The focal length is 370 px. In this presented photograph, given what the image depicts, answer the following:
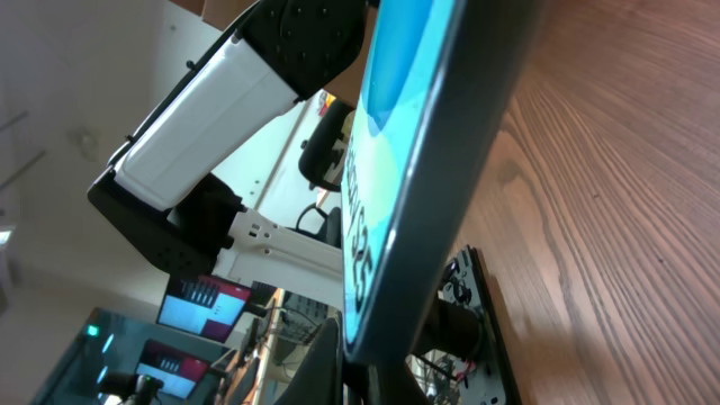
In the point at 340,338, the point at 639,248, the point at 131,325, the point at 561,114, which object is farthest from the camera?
the point at 131,325

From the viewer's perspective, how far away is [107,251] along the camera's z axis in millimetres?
3296

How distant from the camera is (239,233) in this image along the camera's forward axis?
14.26 inches

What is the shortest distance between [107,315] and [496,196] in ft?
13.509

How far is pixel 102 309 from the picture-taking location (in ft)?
11.663

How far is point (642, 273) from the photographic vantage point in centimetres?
34.2

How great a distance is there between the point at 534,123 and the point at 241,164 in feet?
9.350

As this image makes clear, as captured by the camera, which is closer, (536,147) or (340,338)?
(340,338)

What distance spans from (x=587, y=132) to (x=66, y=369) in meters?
4.678

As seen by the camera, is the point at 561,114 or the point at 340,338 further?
the point at 561,114

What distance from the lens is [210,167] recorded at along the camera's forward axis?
0.945 ft

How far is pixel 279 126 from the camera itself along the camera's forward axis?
9.611 ft

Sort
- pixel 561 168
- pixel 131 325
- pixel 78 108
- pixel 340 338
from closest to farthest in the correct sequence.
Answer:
pixel 340 338
pixel 561 168
pixel 78 108
pixel 131 325

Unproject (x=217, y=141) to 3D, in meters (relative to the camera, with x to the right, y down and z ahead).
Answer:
(-0.103, -0.045, 0.269)

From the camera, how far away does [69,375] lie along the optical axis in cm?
350.5

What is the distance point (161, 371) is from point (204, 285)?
0.823 metres

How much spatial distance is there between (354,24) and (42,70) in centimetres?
329.9

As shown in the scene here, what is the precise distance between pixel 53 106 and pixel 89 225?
3.427 ft

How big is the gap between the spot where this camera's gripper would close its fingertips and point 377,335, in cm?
5.0

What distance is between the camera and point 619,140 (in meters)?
0.423

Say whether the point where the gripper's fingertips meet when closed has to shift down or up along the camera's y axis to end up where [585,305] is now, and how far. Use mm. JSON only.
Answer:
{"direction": "down", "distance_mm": 74}

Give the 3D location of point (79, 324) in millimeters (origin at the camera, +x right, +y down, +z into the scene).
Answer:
(-2806, 1247, 3654)

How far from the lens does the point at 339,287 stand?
39.3 cm

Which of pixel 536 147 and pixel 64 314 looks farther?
pixel 64 314

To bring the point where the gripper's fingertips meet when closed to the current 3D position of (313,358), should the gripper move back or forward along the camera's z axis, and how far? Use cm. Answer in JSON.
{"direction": "back", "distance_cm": 2.5}

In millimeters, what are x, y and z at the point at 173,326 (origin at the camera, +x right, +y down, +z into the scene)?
(-926, 635, 1836)

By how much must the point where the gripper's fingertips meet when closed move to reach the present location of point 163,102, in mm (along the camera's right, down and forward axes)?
(-140, -107, 170)
